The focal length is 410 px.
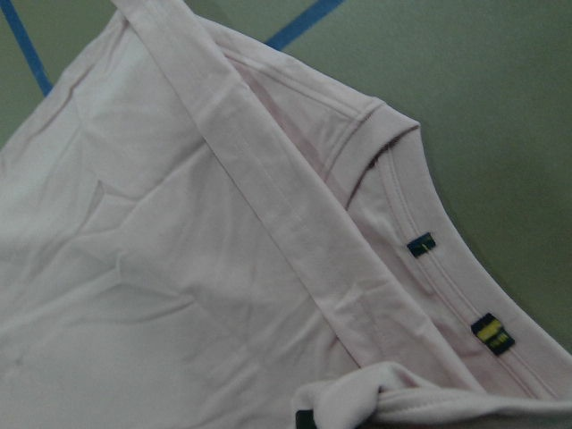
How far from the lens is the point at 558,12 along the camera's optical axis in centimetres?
19.8

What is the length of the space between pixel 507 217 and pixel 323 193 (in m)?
0.091

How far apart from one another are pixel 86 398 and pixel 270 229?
0.172 m

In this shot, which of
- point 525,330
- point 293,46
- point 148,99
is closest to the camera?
point 525,330

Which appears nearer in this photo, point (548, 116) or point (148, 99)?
point (548, 116)

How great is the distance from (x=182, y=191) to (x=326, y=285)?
0.107 meters

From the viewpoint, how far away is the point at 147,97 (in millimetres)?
268

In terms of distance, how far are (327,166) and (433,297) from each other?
88 millimetres

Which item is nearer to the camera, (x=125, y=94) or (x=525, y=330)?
(x=525, y=330)

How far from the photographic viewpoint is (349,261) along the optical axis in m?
0.216

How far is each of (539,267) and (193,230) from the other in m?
0.188

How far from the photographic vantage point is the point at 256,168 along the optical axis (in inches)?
9.36

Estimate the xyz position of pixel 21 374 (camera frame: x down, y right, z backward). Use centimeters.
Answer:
(11.4, -18.8, -29.1)

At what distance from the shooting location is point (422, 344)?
0.202 m

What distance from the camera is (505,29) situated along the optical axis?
206 mm

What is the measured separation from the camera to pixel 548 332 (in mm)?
193

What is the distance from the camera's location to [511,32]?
0.205m

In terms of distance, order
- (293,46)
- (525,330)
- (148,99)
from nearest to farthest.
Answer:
(525,330) < (293,46) < (148,99)

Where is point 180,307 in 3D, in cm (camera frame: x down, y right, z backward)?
(5.8, -6.5, -25.2)

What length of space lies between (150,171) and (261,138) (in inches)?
3.12

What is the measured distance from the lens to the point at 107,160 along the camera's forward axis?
27.5 centimetres

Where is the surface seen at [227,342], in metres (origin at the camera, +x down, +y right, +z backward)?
(0.076, -0.035, -0.242)

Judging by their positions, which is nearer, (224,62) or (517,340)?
(517,340)
